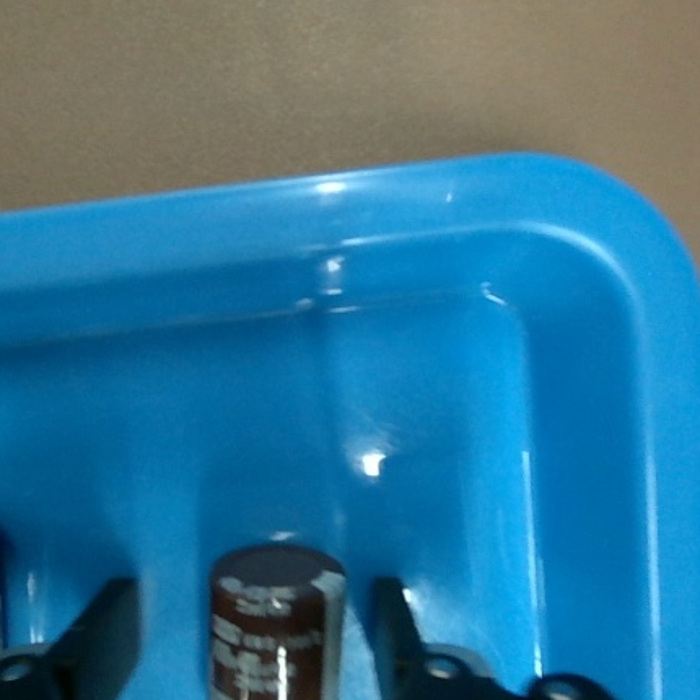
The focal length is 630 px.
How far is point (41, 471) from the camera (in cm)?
14.7
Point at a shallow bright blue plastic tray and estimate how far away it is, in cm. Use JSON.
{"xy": [420, 371], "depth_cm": 14.5}
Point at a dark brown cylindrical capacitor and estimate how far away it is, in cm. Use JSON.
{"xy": [279, 595], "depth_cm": 12.3}
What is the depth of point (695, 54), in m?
0.14
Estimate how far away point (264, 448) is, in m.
0.15
